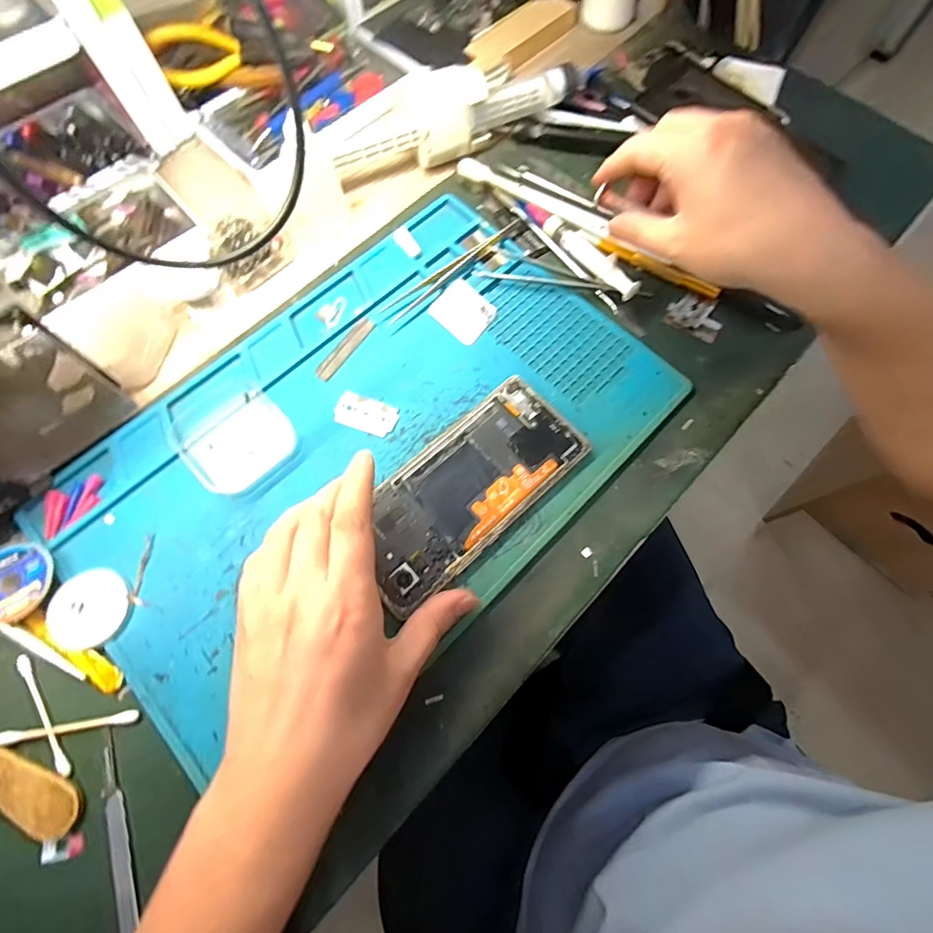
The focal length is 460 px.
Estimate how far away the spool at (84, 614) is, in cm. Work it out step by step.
Edge pixels: (46, 609), (131, 609)
Physical size parallel to the image plane ≈ 4.9 cm
Apparent size = 131 − 46 = 85 px
Depth = focal length × physical size ÷ apparent size = 460 × 4.9 ÷ 85 = 26.5 cm
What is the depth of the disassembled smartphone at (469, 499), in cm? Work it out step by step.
Edge pixels: (382, 601), (571, 423)
Physical size parallel to the image plane ≈ 16.3 cm
Apparent size = √((571 − 382)² + (601 − 423)²) = 260 px
Depth = focal length × physical size ÷ apparent size = 460 × 16.3 ÷ 260 = 28.8 cm
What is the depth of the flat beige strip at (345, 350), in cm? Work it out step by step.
Edge pixels: (370, 320), (319, 379)
Physical size parallel to the image plane ≈ 5.5 cm
Apparent size = √((370 − 319)² + (379 − 320)²) = 78 px
Depth = focal length × physical size ÷ apparent size = 460 × 5.5 ÷ 78 = 32.4 cm
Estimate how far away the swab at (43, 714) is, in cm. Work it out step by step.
Edge pixels: (19, 655), (67, 778)
Physical size parallel to the image plane ≈ 7.3 cm
Apparent size = √((67 − 19)² + (778 − 655)²) = 132 px
Depth = focal length × physical size ÷ apparent size = 460 × 7.3 ÷ 132 = 25.4 cm
